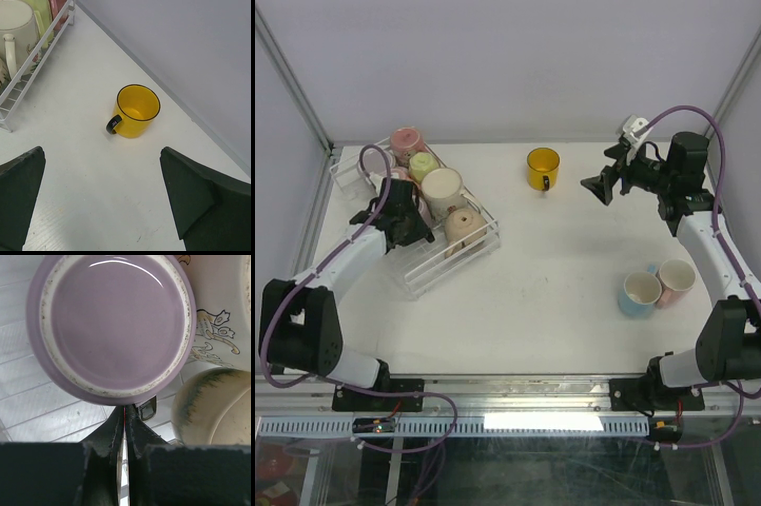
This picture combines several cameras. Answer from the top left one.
the black handle at column 114, row 124 from gripper fingertips	24.1 cm
